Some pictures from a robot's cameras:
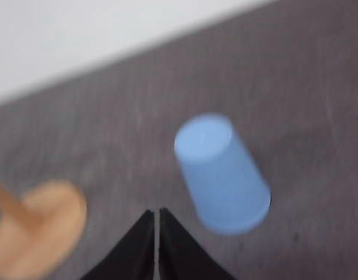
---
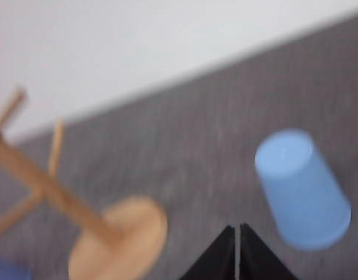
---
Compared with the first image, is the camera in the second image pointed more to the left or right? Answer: left
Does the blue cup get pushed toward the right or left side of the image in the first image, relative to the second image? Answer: left
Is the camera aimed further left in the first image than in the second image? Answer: no
